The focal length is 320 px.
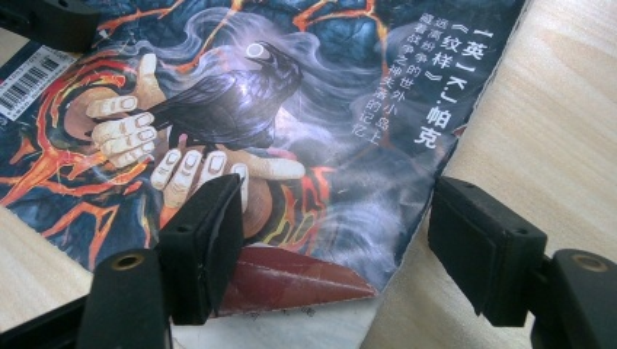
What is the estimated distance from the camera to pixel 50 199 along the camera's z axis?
115 mm

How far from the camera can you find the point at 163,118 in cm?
10.8

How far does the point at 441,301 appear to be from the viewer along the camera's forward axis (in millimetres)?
103

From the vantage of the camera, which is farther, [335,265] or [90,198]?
[90,198]

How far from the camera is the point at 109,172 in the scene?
0.113 m

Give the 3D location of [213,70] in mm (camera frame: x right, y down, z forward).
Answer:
(-35, -38, 116)

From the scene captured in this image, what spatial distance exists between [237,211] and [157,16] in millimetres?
98

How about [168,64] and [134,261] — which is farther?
[168,64]

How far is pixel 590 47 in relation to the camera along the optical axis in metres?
0.131

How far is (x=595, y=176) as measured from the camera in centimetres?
11.3

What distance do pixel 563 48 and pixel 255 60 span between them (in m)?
0.128

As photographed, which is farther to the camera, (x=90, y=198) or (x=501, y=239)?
(x=90, y=198)

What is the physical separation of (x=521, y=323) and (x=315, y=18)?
11.4 cm

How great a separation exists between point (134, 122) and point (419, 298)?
11.2cm

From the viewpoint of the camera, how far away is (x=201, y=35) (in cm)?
12.3

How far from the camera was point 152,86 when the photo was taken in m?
0.115

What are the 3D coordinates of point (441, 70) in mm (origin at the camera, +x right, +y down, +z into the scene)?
(49, -38, 116)
